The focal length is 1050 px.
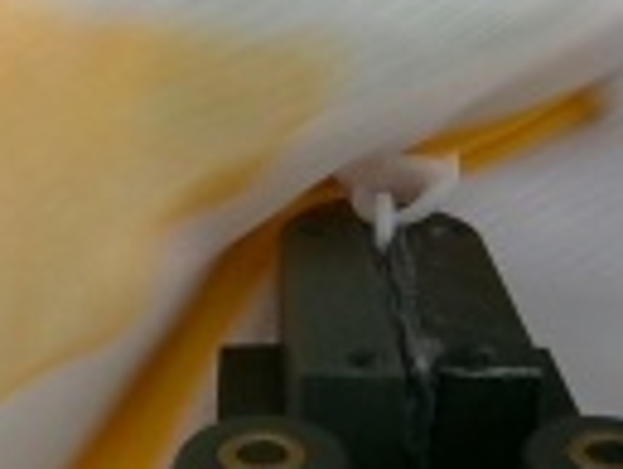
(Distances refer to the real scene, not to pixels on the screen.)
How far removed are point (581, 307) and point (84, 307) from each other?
76mm

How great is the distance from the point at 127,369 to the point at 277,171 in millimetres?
33

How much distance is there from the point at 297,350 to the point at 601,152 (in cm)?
8.9

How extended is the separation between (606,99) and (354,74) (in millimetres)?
46

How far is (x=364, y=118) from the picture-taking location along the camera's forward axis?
0.470ft

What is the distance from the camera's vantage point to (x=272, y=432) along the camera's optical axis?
0.083 metres

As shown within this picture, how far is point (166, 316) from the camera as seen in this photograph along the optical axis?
134 millimetres

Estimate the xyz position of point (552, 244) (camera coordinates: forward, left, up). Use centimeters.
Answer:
(16.2, -3.7, -0.2)

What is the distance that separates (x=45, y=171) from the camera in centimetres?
12.0

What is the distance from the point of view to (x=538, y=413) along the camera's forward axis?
8.7 cm

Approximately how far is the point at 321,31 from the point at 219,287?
0.037 m

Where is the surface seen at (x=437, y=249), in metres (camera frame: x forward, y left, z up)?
(0.122, -0.014, -0.002)

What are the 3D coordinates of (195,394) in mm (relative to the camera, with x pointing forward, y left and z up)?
(136, 15, -21)

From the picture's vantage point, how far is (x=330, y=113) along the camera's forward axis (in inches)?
5.55

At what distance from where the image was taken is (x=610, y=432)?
8.1 centimetres

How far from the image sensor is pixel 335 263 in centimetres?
12.3

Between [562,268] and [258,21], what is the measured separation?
0.197ft

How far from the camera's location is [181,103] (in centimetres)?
13.3
